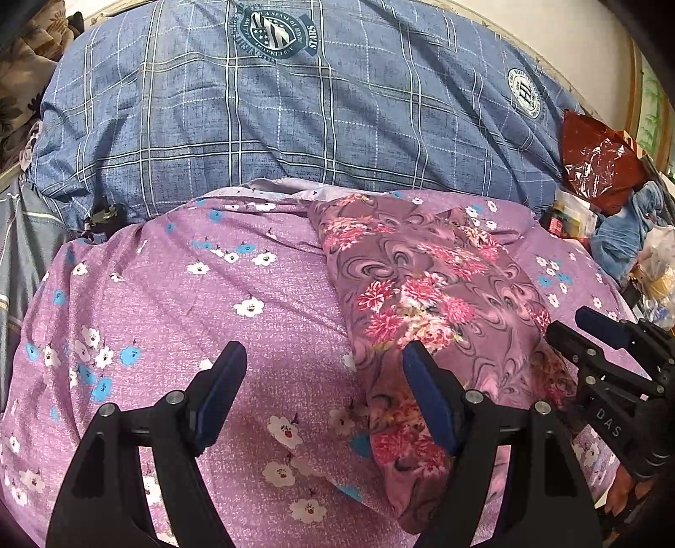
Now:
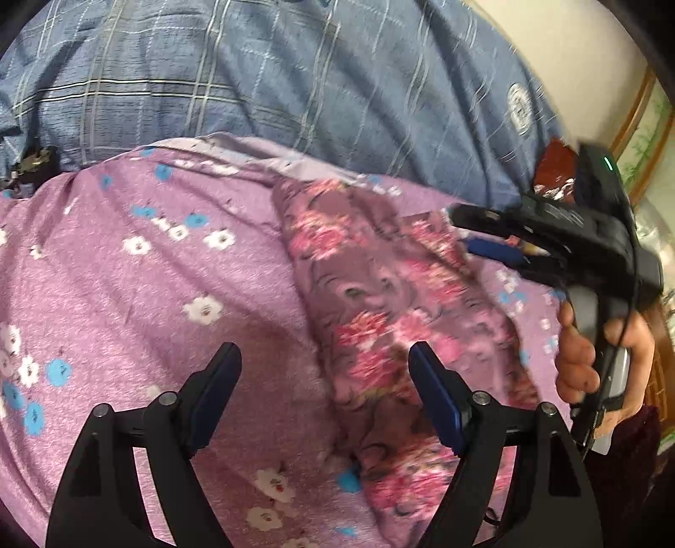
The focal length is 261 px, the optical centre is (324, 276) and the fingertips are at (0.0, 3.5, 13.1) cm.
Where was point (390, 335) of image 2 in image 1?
[397, 296]
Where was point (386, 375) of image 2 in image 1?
[392, 329]
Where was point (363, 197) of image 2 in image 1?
[385, 202]
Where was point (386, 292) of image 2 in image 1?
[399, 263]
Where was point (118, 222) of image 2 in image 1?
[183, 254]
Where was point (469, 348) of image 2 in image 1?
[485, 313]
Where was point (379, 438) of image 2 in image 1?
[384, 388]
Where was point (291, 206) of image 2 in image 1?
[323, 218]
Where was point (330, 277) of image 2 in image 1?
[352, 260]
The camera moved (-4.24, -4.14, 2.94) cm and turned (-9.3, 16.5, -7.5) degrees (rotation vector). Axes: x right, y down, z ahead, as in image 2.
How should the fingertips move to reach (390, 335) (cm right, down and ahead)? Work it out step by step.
In image 1: (397, 296)
Lens distortion: small
Without the rotation = (397, 296) rotated by (9.3, -16.5, 7.5) degrees = (320, 258)
Parallax in y = 258 - 335 = -77 px
Pixels from centre = 258 - 276 = -18 px
Depth = (focal length * move down - pixels from centre * move ahead) / parallax = (261 * (-4.14) - (-18) * 2.94) / (-77) = (-1080.54 - (-52.92)) / (-77) = -1027.62 / (-77) = 13.3 cm
Right of the camera: about 3.5 cm
Down from the camera: about 3.2 cm
Offset = (right, down, depth) - fingertips = (3.5, 3.2, 13.3) - (0.0, 3.5, 13.1) = (3.5, -0.3, 0.2) cm
Is that point where the fingertips would close? maybe
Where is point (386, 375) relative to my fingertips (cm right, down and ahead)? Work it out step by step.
In image 1: (392, 329)
Lens distortion: small
Without the rotation = (392, 329) rotated by (9.3, -16.5, 7.5) degrees = (310, 288)
Parallax in y = 288 - 375 = -87 px
Pixels from centre = 288 - 276 = 12 px
Depth = (focal length * move down - pixels from centre * move ahead) / parallax = (261 * (-4.14) - 12 * 2.94) / (-87) = (-1080.54 - 35.28) / (-87) = -1115.82 / (-87) = 12.8 cm
Right of the camera: about 3.3 cm
Down from the camera: about 5.2 cm
Offset = (right, down, depth) - fingertips = (3.3, 5.2, 12.8) - (0.0, 3.5, 13.1) = (3.3, 1.7, -0.3) cm
Is that point where the fingertips would close? maybe
